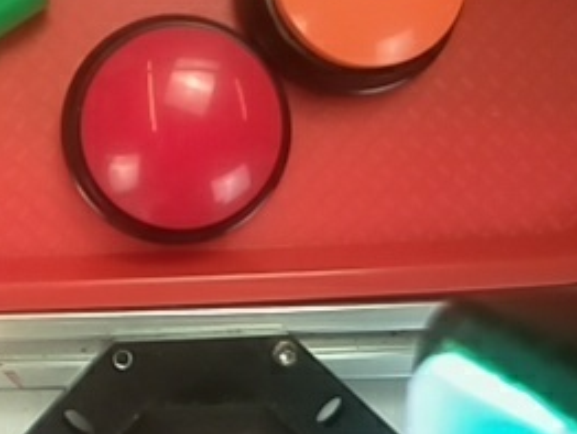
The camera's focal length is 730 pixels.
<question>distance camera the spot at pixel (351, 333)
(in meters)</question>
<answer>0.305 metres.</answer>
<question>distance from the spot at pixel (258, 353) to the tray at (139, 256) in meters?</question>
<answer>Best guess: 0.060 metres.</answer>
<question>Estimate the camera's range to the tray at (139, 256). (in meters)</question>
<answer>Depth: 0.290 metres.</answer>
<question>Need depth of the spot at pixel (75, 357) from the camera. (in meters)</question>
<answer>Around 0.280 metres.</answer>
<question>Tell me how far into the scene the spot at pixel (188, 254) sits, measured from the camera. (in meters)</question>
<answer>Roughly 0.296 metres from the viewpoint.</answer>
